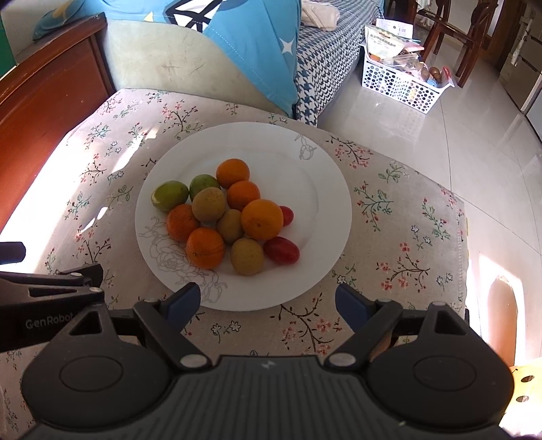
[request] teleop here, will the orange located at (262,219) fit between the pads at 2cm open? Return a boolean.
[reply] false
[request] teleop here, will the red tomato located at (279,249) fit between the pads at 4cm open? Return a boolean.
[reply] true
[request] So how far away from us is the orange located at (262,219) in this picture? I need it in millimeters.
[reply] 190mm
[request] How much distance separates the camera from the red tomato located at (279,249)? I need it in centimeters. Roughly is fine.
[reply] 20cm
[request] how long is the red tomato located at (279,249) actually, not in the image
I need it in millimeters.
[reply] 29mm
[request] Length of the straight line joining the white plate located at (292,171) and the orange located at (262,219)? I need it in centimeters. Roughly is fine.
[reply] 9cm
